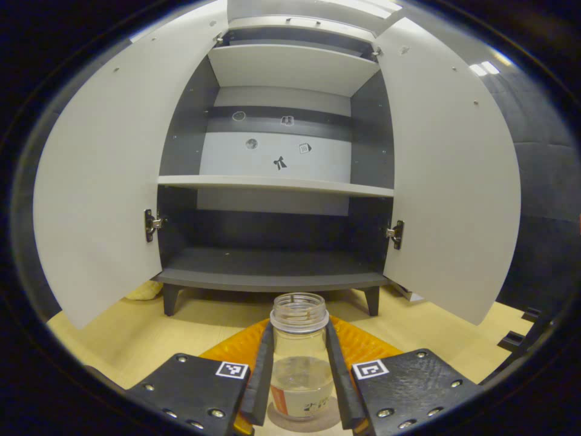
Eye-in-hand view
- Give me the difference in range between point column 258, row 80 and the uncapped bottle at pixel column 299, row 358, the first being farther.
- 45.8 cm
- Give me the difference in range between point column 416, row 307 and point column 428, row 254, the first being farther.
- 17.8 cm
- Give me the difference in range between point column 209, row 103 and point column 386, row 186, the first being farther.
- 9.3 cm
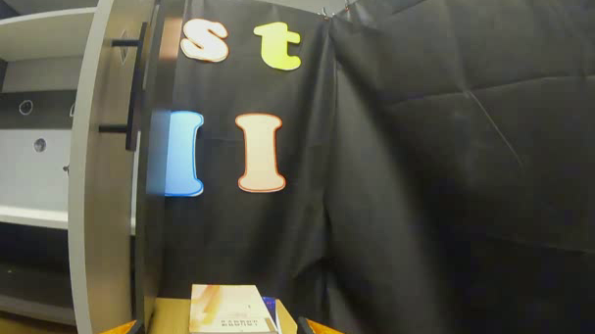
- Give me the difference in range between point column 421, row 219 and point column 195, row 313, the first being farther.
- 24.4 cm
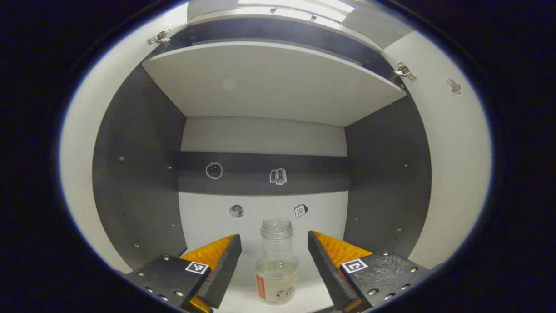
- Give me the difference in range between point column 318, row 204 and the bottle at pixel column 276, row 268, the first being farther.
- 27.1 cm
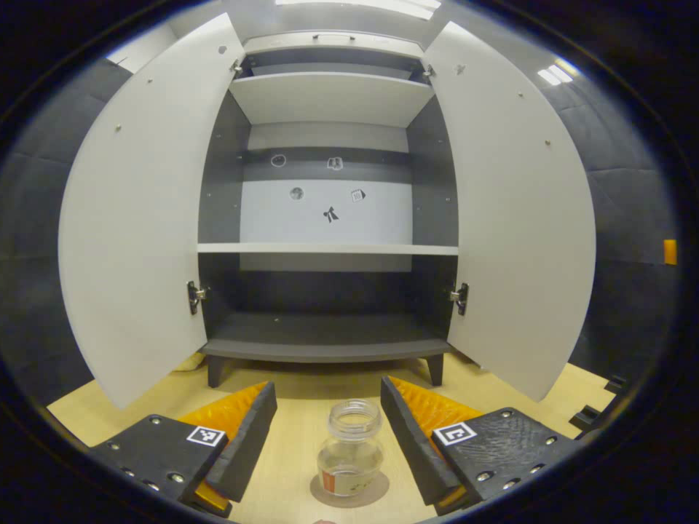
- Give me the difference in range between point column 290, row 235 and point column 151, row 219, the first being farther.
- 44.7 cm
